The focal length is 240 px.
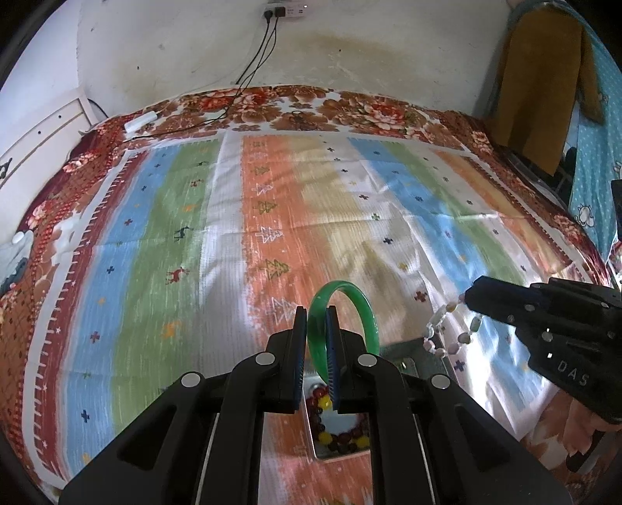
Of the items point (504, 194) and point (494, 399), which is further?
point (504, 194)

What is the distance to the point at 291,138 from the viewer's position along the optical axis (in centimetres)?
61.8

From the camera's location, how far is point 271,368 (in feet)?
0.24

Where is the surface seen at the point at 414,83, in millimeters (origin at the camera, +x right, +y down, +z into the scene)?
(476, -832, 854)

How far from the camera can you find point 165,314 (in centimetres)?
25.0

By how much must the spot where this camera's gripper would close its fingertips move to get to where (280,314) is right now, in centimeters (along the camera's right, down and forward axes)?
(-4.2, 3.5, 14.8)

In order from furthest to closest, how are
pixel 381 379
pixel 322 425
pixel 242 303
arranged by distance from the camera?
pixel 242 303, pixel 322 425, pixel 381 379

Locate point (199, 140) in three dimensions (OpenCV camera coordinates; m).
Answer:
(-0.337, -0.339, 0.580)

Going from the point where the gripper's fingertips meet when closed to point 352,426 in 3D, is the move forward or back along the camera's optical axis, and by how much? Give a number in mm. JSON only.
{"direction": "forward", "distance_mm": 64}

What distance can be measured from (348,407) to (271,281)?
256 mm

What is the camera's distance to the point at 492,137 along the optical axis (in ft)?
2.69

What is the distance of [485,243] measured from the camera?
16.53 inches

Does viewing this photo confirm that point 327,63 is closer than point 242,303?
No

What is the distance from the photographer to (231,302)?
0.28 m

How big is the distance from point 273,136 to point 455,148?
77.0cm

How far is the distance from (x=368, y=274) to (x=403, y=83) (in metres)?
1.04

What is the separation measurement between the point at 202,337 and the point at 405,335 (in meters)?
0.24

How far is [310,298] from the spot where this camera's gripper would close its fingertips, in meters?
0.17

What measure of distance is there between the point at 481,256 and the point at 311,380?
396mm

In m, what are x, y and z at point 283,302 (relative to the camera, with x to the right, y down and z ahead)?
(-0.039, 0.057, 0.291)

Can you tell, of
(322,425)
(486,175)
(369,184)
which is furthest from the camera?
(486,175)

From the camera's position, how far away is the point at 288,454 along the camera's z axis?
0.17 m

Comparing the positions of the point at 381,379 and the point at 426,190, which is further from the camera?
the point at 426,190

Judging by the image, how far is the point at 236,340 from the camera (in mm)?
246

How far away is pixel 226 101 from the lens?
0.74 meters

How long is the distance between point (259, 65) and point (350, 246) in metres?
0.88

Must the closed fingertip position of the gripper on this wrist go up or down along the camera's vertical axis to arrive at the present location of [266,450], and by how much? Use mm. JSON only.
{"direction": "down", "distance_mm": 149}
